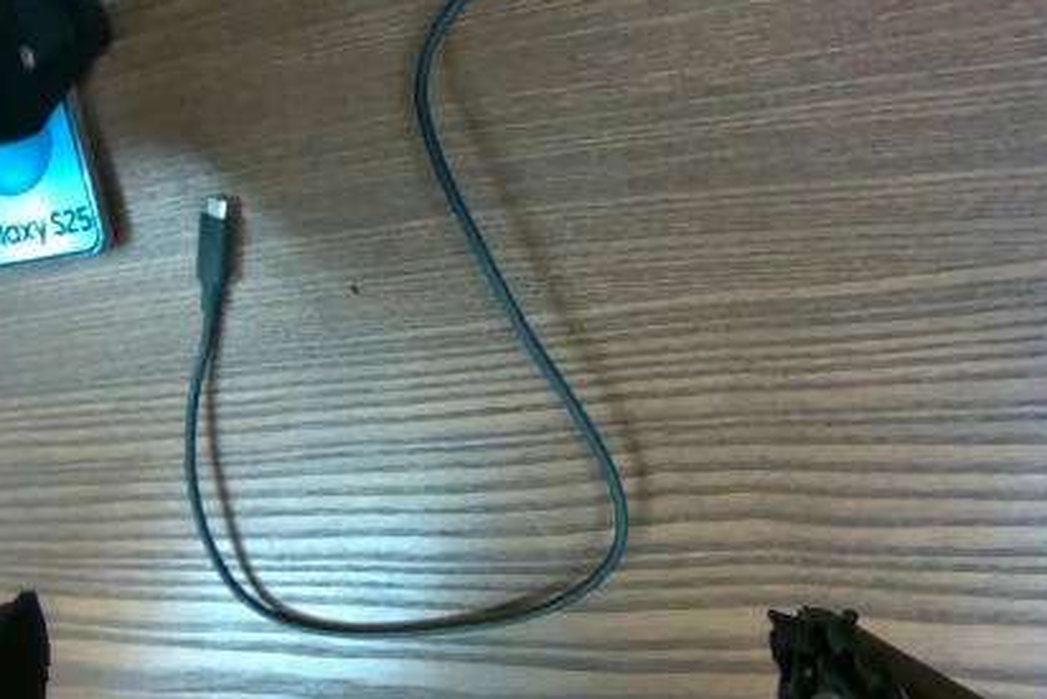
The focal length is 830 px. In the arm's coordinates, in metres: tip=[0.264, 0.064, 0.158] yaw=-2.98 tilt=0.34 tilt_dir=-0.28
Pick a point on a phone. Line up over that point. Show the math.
Phone: at (26, 194)
Spot straight below the gripper: (593, 311)
Error right in the picture ≈ -0.204 m
Error up in the picture ≈ 0.028 m
Picture right, in the arm's axes = (cos(yaw), sin(yaw)) = (cos(-2.98), sin(-2.98)) = (-0.987, -0.161)
Picture up, in the arm's axes = (-sin(yaw), cos(yaw)) = (0.161, -0.987)
Move = error right · picture right + error up · picture up = -0.204 · (-0.987, -0.161) + 0.028 · (0.161, -0.987) = (0.206, 0.005) m
Target = tip + move = (0.264, 0.064) + (0.206, 0.005) = (0.470, 0.069) m
Length of the move = √(0.206² + 0.005²) = 0.206 m
Lined up to begin with (within 0.02 m)? 0.206 ≥ 0.02, so no
